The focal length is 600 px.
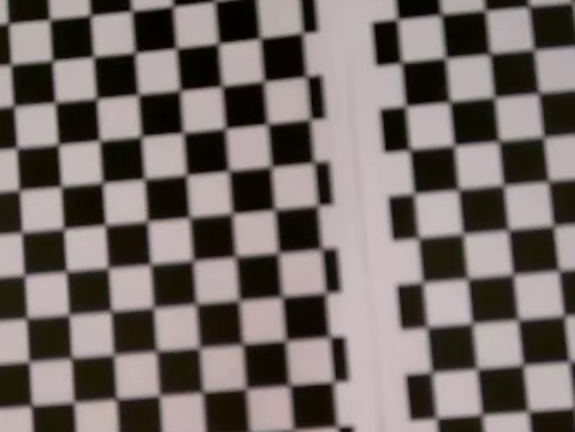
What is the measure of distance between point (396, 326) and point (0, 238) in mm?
56

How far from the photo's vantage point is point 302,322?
81mm

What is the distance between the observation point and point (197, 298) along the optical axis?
81 millimetres

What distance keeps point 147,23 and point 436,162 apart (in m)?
0.04

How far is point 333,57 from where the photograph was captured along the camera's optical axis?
0.276 feet

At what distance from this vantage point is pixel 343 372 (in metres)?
0.08

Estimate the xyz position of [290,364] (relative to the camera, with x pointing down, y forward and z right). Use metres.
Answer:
(0.020, 0.081, 0.000)

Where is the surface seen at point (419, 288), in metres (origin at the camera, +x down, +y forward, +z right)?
(0.010, 0.082, 0.018)

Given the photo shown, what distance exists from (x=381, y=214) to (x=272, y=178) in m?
0.02

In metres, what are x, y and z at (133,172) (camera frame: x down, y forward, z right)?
(-0.006, 0.083, -0.021)

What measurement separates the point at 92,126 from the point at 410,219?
46 mm

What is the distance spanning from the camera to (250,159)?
0.273 ft

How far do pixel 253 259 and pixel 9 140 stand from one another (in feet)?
0.12

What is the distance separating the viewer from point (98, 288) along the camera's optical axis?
8.2cm

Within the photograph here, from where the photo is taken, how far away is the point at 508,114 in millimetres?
84

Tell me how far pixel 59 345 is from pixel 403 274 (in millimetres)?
48

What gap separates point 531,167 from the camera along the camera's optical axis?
0.08 meters

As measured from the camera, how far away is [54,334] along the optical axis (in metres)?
0.08
